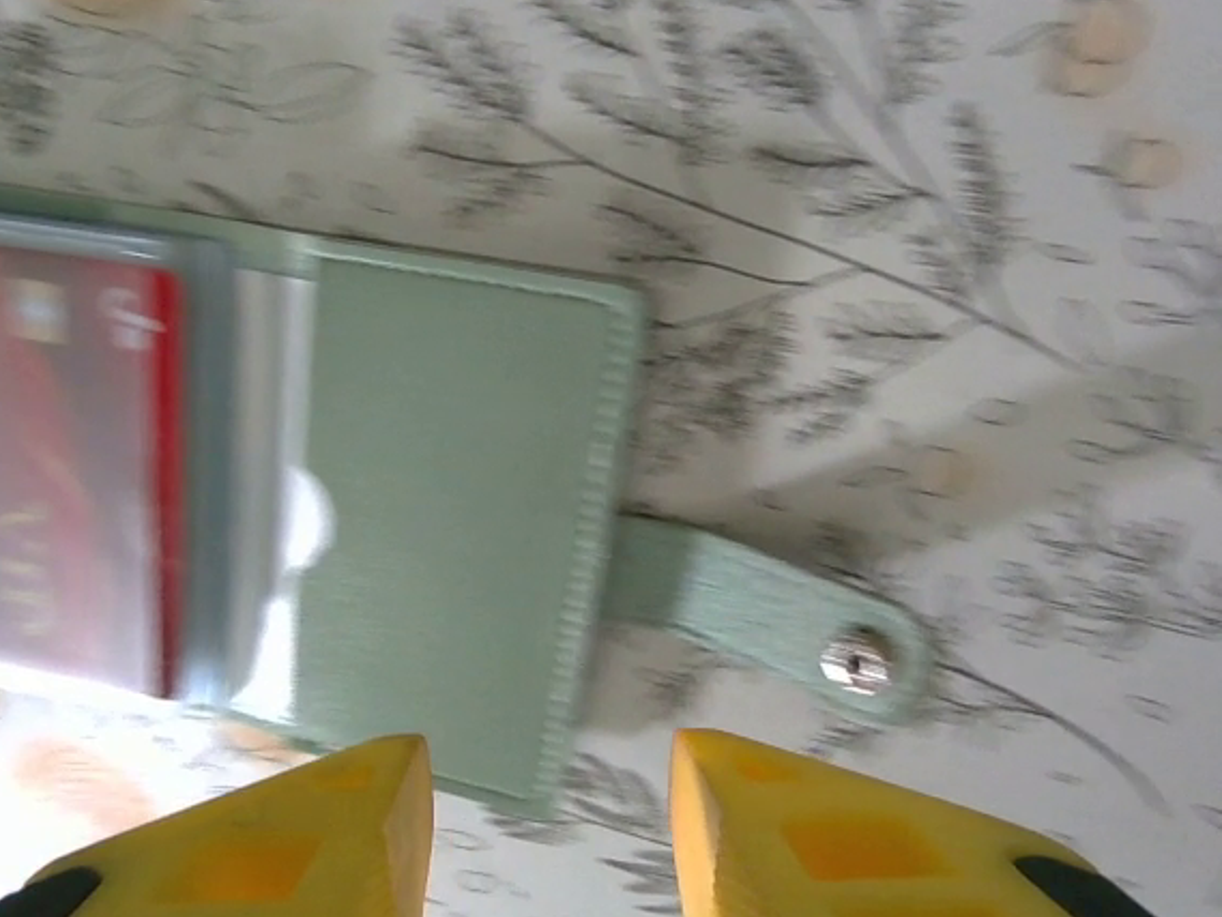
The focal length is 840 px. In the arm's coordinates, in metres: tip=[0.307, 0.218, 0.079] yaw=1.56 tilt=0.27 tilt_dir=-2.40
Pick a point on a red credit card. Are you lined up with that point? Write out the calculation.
Red credit card: at (46, 351)
Going straight down, the gripper lands at: (609, 565)
Error right in the picture ≈ -0.102 m
Error up in the picture ≈ 0.040 m
Picture right, in the arm's axes = (cos(yaw), sin(yaw)) = (cos(1.56), sin(1.56)) = (0.011, 1.000)
Picture up, in the arm's axes = (-sin(yaw), cos(yaw)) = (-1.000, 0.011)
Move = error right × picture right + error up × picture up = -0.102 × (0.011, 1.000) + 0.040 × (-1.000, 0.011) = (-0.041, -0.102) m
New position = tip + move = (0.307, 0.218) + (-0.041, -0.102) = (0.266, 0.116) m
Distance to move = √((-0.041)² + (-0.102)²) = 0.110 m
Lined up (within 0.02 m)? 0.110 ≥ 0.02, so no
